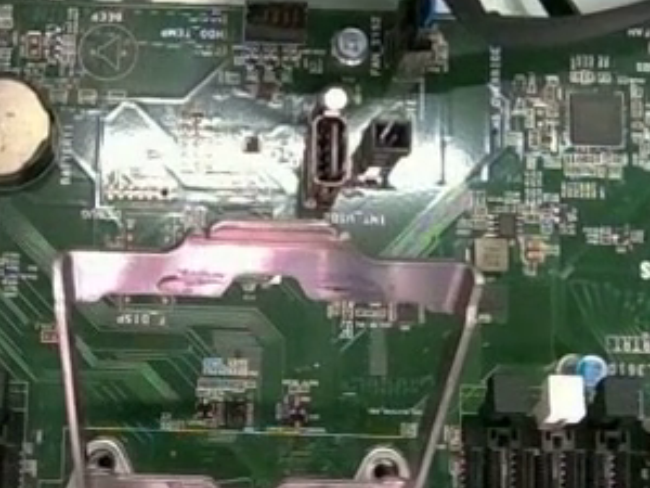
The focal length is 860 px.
<question>Less than 9.6 inches between the lens and pixel (512, 265)?</question>
<answer>yes</answer>
<question>Depth to pixel (484, 319), please. In inches, please.</question>
<answer>That's 7.1 inches.</answer>
<question>Compute the norm of the vector from pixel (191, 328) to pixel (534, 330). In inches, please.</question>
<answer>About 2.7 inches apart.</answer>
<question>In this picture, how far from the camera is pixel (245, 341) (inches)?</question>
<answer>Around 6.8 inches.</answer>
